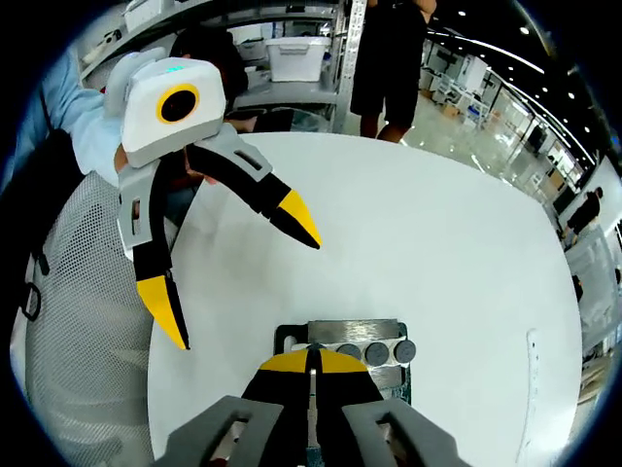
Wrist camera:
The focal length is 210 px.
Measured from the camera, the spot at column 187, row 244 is 0.236 metres away.
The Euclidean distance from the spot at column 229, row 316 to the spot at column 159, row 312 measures 0.111 metres.
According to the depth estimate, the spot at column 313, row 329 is 0.155 metres from the camera.
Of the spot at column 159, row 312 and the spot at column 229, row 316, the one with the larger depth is the spot at column 229, row 316.
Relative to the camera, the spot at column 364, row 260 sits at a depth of 0.243 metres.
